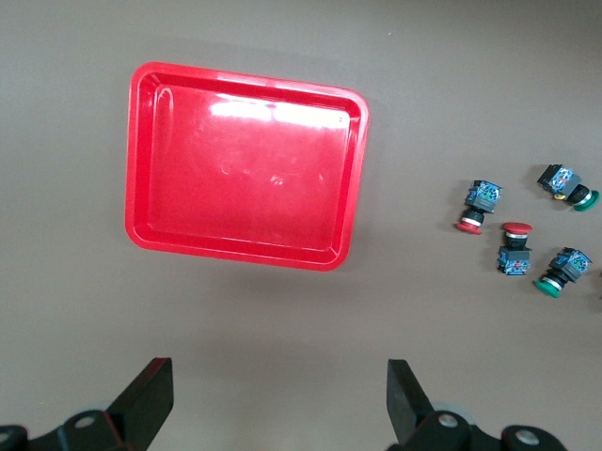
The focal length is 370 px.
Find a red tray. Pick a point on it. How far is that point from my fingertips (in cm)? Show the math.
Where the fingertips would meet: at (281, 367), depth ≈ 16.4 cm
Red tray: at (245, 162), depth ≈ 54.3 cm
Ahead = object depth - fingertip depth = 54.3 - 16.4 = 37.9 cm
Right of the fingertips ≈ -7.6 cm
Down from the fingertips ≈ -16.3 cm
Total distance = sqrt(ahead^2 + right^2 + down^2) = sqrt(37.9^2 + (-7.6)^2 + (-16.3)^2) = 42.0 cm
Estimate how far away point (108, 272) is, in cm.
57.3
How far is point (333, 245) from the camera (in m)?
0.561
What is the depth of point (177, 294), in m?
0.582
